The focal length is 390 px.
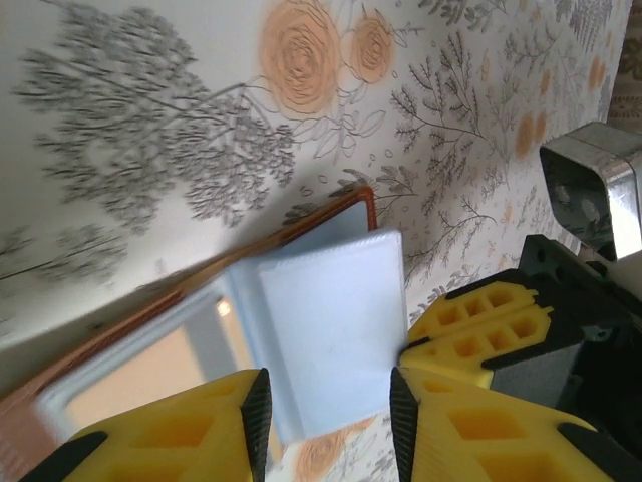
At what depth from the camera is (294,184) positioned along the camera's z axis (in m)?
0.155

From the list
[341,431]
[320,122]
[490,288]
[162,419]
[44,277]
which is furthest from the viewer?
[341,431]

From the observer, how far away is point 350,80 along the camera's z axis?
0.165m

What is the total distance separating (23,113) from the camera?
9.0 cm

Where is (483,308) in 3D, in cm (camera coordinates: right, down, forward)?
(7.1, 3.0, 17.4)

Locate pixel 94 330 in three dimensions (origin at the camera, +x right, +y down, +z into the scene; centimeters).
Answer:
(-6.6, 2.6, 11.2)

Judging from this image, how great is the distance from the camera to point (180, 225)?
12.4 centimetres

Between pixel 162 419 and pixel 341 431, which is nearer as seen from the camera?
pixel 162 419

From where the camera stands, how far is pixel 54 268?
101 millimetres

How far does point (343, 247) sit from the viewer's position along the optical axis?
14.3cm

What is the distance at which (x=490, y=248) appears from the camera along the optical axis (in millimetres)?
332

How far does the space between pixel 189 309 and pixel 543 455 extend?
4.28 inches

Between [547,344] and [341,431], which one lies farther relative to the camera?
[341,431]

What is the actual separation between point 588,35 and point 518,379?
42.3 cm

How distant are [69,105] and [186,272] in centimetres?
5.8

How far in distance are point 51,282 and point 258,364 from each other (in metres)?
0.080

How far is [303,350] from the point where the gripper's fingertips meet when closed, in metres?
0.061

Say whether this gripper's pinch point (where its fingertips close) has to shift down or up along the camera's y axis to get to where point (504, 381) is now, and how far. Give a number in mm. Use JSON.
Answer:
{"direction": "down", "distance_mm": 18}

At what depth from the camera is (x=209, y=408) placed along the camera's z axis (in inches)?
2.76

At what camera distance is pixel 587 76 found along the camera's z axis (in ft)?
1.446

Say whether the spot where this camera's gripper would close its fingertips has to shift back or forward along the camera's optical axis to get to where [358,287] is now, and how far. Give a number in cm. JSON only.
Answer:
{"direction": "forward", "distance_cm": 5.7}

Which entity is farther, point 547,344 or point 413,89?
point 413,89

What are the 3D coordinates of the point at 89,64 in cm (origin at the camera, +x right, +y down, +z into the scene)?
(-5.9, -4.4, 9.7)

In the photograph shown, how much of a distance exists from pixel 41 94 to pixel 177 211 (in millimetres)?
45

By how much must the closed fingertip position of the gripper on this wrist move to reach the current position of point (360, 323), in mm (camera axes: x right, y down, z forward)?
(13, -1, 63)

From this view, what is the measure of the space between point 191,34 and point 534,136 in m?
0.333

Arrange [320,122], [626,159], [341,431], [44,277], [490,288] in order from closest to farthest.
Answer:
[44,277], [626,159], [320,122], [490,288], [341,431]
